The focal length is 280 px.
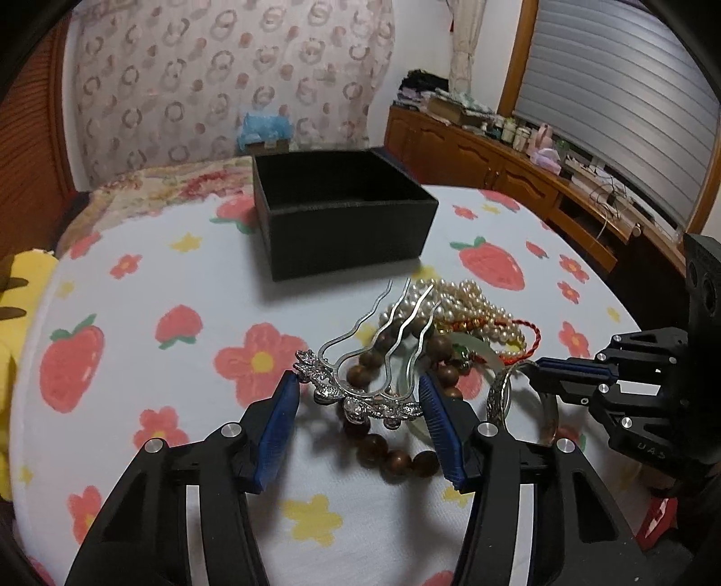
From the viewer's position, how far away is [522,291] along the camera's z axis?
234 mm

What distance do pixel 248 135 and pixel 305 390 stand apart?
1979 mm

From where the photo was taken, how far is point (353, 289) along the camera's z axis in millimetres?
200

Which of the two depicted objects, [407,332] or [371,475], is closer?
[371,475]

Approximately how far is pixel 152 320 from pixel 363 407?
0.504 ft

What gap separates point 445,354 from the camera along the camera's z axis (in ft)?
0.491

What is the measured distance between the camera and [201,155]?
1505mm

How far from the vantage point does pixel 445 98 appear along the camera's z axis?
1.310 m

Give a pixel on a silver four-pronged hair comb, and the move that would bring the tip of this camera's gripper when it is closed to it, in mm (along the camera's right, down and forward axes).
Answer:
(356, 408), offset (-2, 11, -11)

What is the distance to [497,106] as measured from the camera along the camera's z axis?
138.8 cm

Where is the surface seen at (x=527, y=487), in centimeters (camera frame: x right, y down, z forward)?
(9.7, 10.5, 11.4)

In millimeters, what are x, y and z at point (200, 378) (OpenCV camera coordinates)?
(-91, 41, 135)

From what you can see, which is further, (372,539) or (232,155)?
(232,155)

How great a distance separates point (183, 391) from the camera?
0.127m

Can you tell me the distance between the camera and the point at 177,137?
1311 mm

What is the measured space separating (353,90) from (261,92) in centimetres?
67.5

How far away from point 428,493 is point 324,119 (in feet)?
7.165
